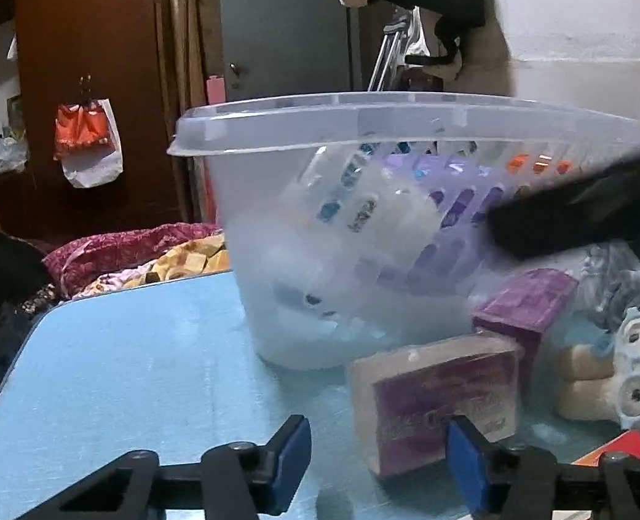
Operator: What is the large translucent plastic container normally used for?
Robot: It is normally used for holding or storing items.
Operator: What distance separates point (181, 112) from the camera in centimeters? Tell me briefly.
Robot: Somewhere near 240 cm.
Operator: How far away does point (96, 230) sit from the point where this was shot in centimeters? Tell me briefly.
Robot: Estimated at 223 cm.
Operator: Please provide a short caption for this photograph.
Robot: Robot gripper facing items on a table
Operator: The light blue table seen at (130, 351) — depth in centimeters? Tell me briefly.
Robot: 26 cm.
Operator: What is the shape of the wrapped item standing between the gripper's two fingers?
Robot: It is a rectangular block.
